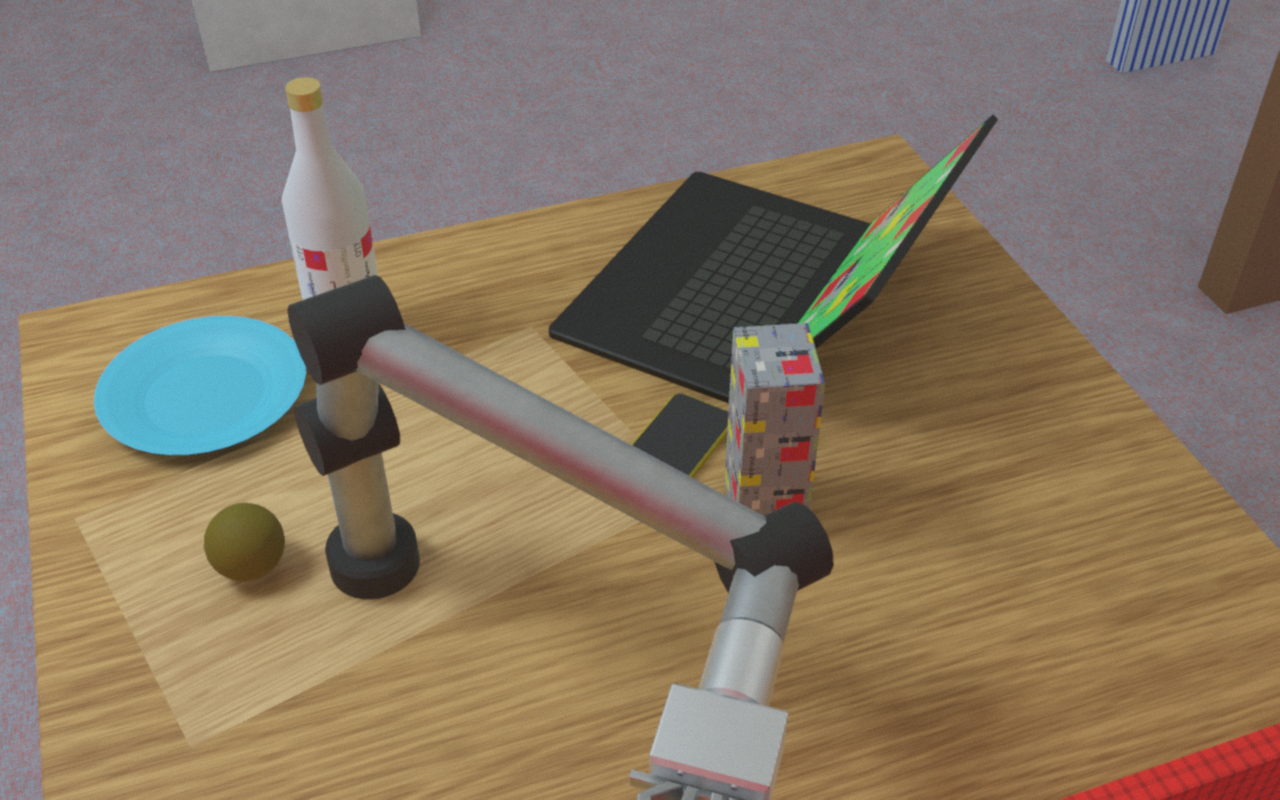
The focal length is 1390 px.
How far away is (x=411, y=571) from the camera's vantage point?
3.895 ft

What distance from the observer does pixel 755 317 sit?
1438 millimetres

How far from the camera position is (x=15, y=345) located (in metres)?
2.753

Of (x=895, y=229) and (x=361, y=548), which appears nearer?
(x=361, y=548)

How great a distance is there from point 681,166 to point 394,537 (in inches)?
85.04

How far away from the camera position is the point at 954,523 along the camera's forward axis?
1247 millimetres

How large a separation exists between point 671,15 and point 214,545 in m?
2.866

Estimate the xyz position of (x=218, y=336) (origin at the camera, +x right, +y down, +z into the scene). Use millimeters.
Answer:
(-429, -65, 1418)

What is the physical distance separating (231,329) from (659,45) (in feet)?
7.901

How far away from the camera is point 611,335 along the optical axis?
1419 millimetres

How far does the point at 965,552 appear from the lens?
1.222 meters

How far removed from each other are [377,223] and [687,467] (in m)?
1.923

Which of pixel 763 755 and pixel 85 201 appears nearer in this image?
pixel 763 755

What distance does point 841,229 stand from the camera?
5.092 feet

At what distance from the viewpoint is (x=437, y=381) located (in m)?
0.953

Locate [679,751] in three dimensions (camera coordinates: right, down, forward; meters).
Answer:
(0.024, 0.218, 0.864)

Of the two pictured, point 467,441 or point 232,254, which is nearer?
point 467,441
